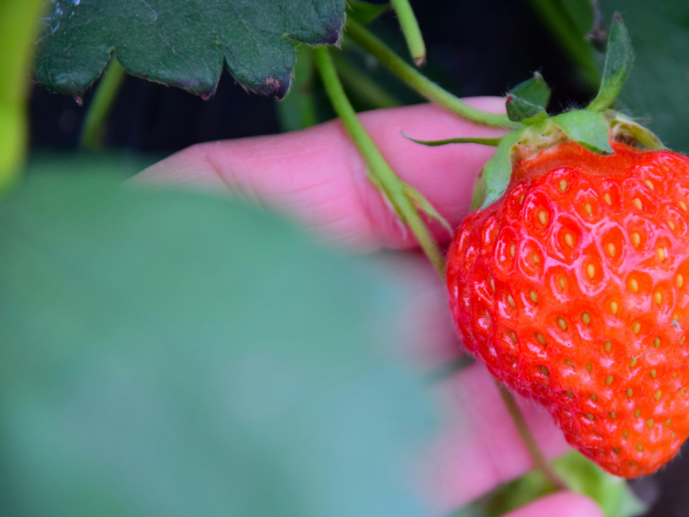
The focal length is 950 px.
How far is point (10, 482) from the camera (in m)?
0.07
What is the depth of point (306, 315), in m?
0.07
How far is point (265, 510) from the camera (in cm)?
6.8
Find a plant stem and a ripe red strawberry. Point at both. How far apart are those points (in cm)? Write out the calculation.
Plant stem: at (376, 161), depth ≈ 13.7 cm
Ripe red strawberry: at (605, 295), depth ≈ 12.3 cm
Difference across the image ≈ 3.6 cm
Depth difference = 13.7 − 12.3 = 1.4 cm
Total distance = √(difference across the image² + depth difference²) = √(3.6² + 1.4²) = 3.9 cm
